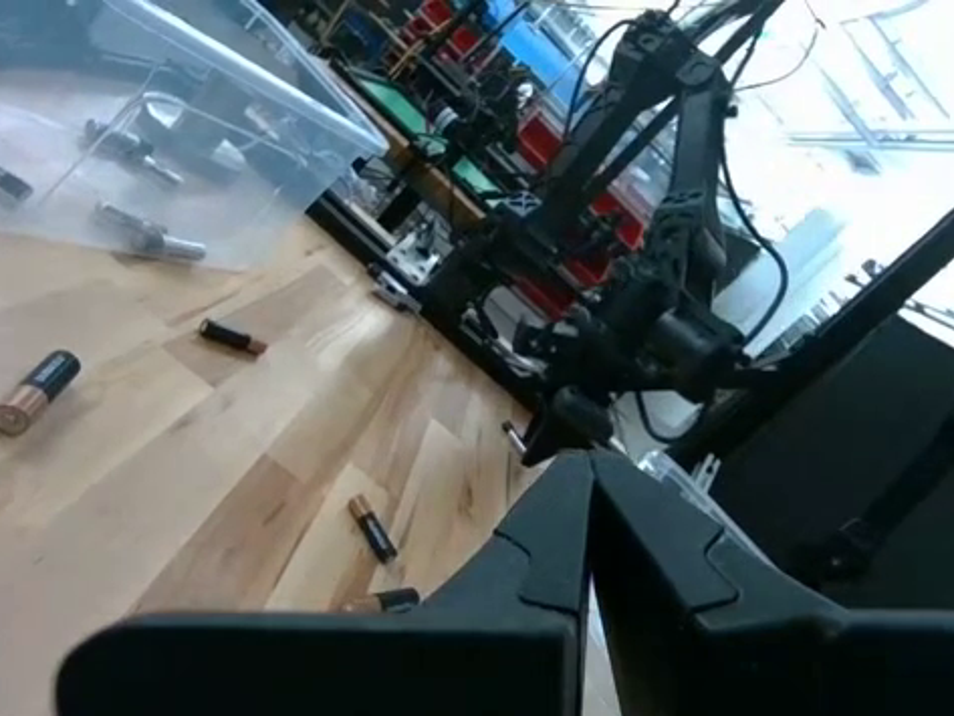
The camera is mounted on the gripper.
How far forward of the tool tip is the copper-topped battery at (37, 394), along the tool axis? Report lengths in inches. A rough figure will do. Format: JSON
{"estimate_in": 6}

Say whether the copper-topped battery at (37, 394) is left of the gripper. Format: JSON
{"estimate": true}

